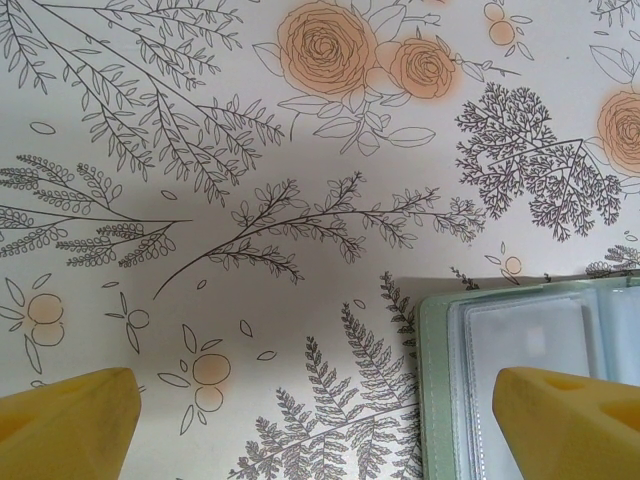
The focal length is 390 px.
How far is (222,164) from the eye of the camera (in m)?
0.14

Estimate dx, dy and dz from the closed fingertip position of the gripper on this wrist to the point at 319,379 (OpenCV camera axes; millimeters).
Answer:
(-3, 17, 49)

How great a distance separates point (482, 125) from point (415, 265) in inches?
2.66

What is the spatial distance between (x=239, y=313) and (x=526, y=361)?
0.358 feet

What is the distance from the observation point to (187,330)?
136 millimetres

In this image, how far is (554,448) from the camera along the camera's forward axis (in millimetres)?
76

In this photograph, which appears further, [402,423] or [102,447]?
[402,423]

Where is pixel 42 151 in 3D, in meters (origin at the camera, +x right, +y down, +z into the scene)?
(-0.096, -0.031, 0.132)

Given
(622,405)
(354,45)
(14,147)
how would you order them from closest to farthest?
(622,405)
(14,147)
(354,45)

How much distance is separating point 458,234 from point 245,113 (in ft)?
0.32

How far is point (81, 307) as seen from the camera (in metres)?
0.13

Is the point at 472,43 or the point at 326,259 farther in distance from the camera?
the point at 472,43

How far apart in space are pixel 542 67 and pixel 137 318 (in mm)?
197

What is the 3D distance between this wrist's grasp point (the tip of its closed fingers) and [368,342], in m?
0.06

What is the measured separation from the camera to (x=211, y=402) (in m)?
0.14

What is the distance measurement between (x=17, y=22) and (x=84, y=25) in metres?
0.02

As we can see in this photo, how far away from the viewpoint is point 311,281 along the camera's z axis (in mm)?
145

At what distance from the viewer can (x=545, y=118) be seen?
0.17m

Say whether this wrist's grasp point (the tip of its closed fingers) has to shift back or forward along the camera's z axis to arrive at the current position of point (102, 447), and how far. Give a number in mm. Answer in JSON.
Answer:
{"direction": "back", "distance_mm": 18}

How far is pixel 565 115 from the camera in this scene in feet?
0.57

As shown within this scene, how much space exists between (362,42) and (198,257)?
0.352 feet

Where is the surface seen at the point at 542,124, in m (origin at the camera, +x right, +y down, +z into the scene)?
(0.097, -0.051, 0.170)

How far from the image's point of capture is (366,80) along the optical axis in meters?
0.16

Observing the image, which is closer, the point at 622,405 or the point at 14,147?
the point at 622,405

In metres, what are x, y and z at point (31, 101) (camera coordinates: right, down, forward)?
(-0.101, -0.048, 0.133)

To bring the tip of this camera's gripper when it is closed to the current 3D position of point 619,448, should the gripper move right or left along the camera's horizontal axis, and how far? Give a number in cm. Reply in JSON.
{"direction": "right", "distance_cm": 4.6}

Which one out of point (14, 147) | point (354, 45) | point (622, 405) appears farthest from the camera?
point (354, 45)
